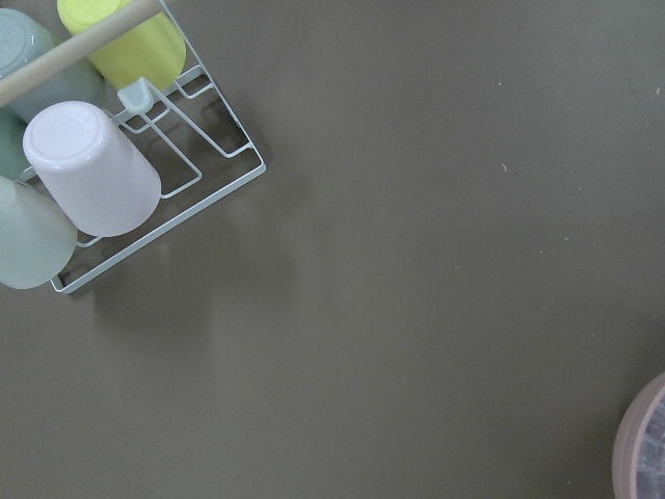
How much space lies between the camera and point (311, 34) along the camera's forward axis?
19.52 inches

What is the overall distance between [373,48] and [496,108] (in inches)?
5.36

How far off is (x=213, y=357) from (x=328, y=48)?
0.324 m

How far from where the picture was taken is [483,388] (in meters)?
0.410

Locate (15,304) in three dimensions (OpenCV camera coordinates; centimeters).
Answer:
(-30.4, 5.0, 46.0)

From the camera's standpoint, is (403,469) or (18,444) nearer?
(403,469)

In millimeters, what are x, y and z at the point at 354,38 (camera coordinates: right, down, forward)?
(22, -217, 491)

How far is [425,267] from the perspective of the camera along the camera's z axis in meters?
0.436

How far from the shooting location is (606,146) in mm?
446

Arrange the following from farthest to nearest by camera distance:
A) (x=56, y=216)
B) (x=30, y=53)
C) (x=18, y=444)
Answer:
(x=18, y=444)
(x=56, y=216)
(x=30, y=53)

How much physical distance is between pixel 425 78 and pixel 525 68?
9.6 centimetres

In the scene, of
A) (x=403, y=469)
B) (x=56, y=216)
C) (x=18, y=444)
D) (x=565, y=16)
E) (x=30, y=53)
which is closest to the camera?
(x=30, y=53)

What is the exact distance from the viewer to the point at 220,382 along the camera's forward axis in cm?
43.0

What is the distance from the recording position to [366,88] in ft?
1.569

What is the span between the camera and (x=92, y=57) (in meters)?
0.367

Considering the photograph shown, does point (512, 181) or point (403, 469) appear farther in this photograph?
point (512, 181)

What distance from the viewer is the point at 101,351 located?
1.456 ft

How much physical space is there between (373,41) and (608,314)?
33.9 cm

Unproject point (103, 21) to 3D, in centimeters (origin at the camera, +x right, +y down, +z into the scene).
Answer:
(-14.8, -14.9, 31.1)

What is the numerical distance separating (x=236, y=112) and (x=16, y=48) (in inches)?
7.72

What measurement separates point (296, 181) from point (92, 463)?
31.1 cm

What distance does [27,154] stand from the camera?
310 millimetres

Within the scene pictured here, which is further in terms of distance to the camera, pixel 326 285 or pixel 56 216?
pixel 326 285
